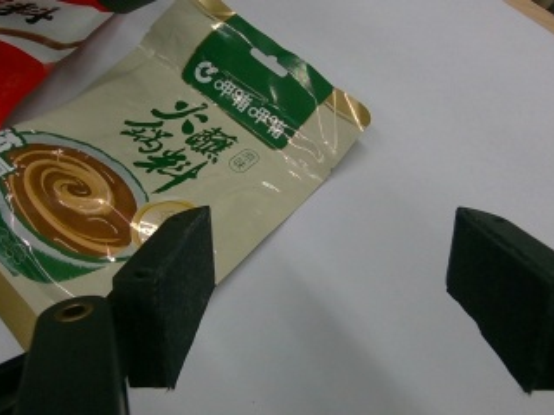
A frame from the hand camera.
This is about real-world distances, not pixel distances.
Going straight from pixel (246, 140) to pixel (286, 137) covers 0.8 in.
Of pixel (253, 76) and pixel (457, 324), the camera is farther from pixel (253, 76).
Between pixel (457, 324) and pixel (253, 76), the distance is 6.2 in.
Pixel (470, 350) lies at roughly 6.0 in from the camera.
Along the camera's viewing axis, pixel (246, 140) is 7.6 in out.
